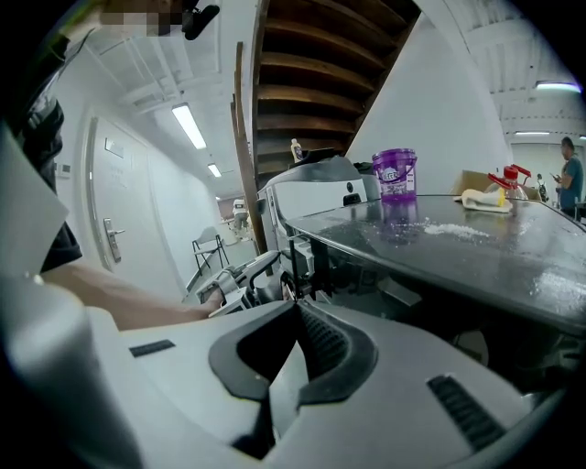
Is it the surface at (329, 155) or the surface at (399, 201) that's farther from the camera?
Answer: The surface at (329, 155).
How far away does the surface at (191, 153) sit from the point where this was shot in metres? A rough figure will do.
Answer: ~2.5 m.
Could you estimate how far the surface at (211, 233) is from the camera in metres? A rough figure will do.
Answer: ~2.4 m.
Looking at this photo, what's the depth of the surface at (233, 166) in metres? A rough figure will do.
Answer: ~3.7 m.
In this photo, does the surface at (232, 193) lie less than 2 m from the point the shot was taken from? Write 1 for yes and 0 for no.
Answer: 0
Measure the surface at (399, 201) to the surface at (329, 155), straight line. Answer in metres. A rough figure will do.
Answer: ~0.4 m.
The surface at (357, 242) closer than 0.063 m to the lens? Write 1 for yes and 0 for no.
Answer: 0
